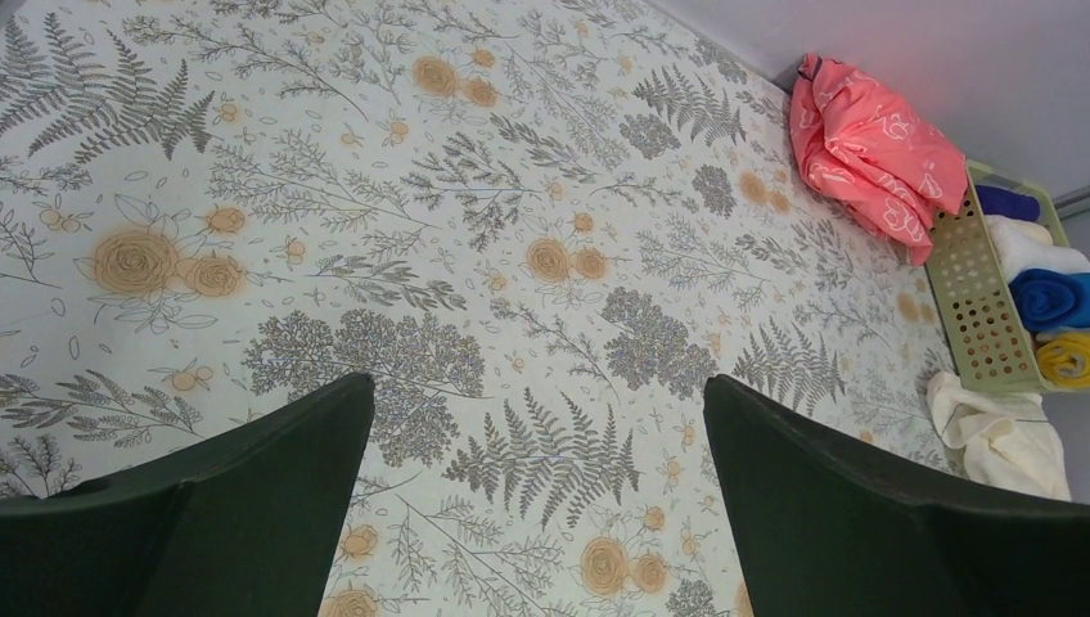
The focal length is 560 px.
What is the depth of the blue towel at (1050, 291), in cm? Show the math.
True span ≈ 6.7 cm
Endpoints: (1050, 270), (1050, 329)
Span in the image = 329 - 270 = 59 px
Depth = focal length * true span / span in the image = 560 * 6.7 / 59 = 63.6 cm
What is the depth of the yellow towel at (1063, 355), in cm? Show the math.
True span ≈ 5.9 cm
Endpoints: (1063, 333), (1063, 386)
Span in the image = 386 - 333 = 53 px
Depth = focal length * true span / span in the image = 560 * 5.9 / 53 = 62.3 cm
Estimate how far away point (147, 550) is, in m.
0.066
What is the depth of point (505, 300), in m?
0.429
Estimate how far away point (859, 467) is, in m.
0.085
